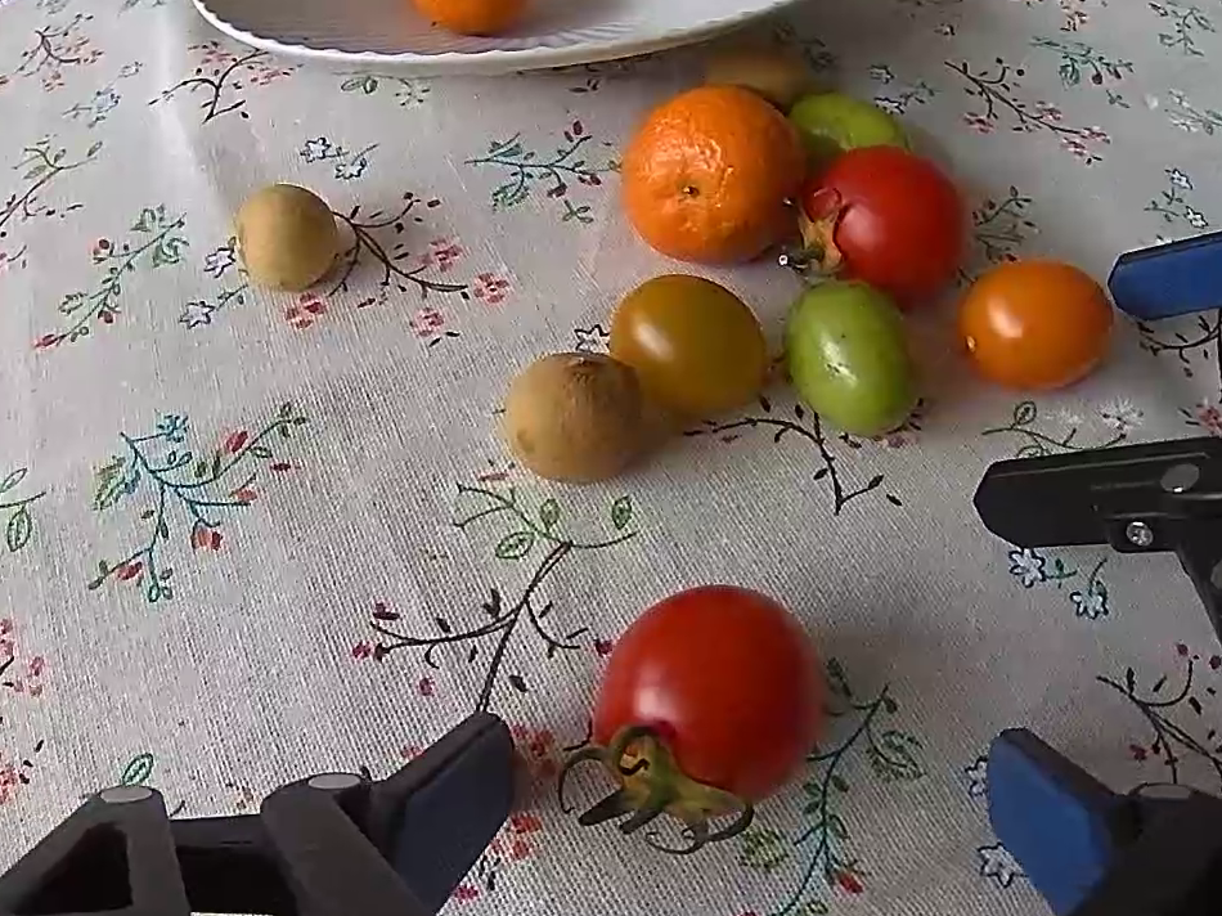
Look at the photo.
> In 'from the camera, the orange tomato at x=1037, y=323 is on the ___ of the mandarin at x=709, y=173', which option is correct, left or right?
Right.
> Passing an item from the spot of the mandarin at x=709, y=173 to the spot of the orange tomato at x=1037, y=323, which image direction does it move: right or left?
Right.
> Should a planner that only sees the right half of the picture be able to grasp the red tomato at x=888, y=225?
Yes.
